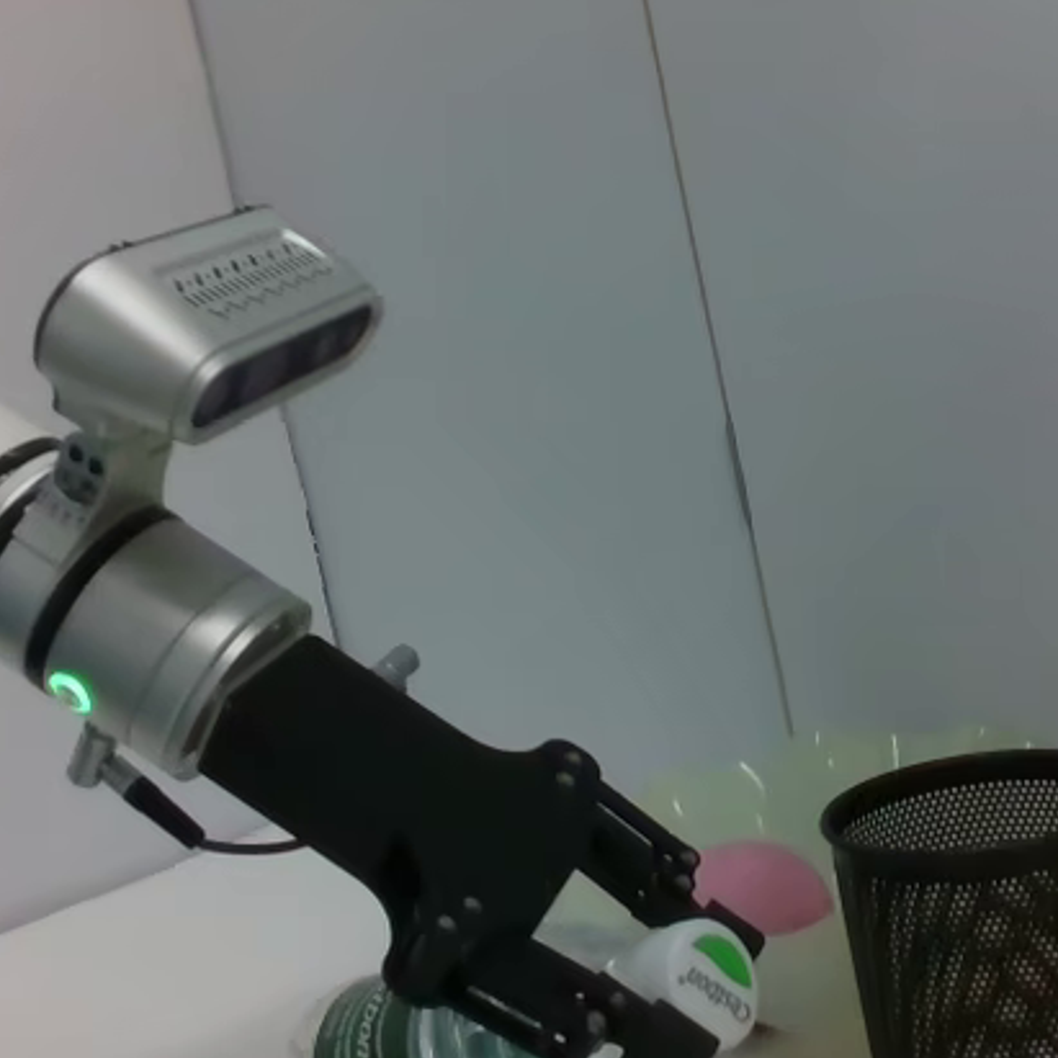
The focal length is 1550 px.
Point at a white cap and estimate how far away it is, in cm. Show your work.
Pixel: (693, 964)
Endpoints: (647, 937), (754, 1008)
Span in pixels = √((754 - 647)² + (1008 - 937)²) = 128 px
Actual span ≈ 3.5 cm
Distance = focal length · actual span / span in pixels = 1550 · 3.5 / 128 = 42.4 cm
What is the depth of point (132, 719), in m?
0.41
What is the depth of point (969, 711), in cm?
64.6
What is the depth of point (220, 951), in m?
0.77
